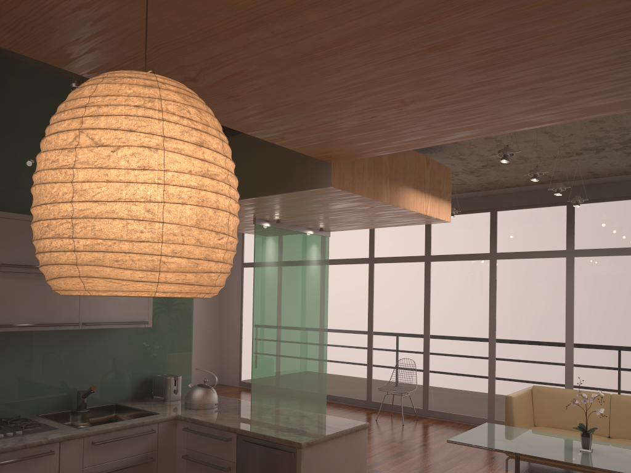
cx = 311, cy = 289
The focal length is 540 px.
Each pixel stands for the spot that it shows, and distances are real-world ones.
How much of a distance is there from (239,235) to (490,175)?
219 inches

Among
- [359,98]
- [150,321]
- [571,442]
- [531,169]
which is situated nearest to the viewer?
[359,98]

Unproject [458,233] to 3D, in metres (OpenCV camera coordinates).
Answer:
(2.19, -0.84, 8.11)

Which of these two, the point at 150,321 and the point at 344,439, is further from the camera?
the point at 150,321

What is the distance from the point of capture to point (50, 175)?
98 cm

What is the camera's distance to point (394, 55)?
2272 millimetres

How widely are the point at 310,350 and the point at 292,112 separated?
3863 mm

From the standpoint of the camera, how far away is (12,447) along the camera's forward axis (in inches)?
122

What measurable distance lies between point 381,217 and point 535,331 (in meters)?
3.23

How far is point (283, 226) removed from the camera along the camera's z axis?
6.07m

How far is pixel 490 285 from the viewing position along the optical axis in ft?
25.5

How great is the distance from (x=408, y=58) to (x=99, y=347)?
323 cm

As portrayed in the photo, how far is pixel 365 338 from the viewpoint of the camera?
907cm

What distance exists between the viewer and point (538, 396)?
616 cm

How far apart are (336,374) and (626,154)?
18.0ft

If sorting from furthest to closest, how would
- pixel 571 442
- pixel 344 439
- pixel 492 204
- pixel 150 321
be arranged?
pixel 492 204
pixel 571 442
pixel 150 321
pixel 344 439

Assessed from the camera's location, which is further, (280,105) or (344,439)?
(344,439)

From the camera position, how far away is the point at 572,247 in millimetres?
7116

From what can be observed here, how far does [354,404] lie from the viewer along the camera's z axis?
9.17 meters

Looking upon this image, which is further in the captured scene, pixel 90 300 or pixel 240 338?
pixel 240 338

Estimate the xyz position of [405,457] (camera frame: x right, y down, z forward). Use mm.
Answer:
(1057, 1908, 6152)

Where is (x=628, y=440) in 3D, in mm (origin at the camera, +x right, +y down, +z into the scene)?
(3232, 1537, 5543)

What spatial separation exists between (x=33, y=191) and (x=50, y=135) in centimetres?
11
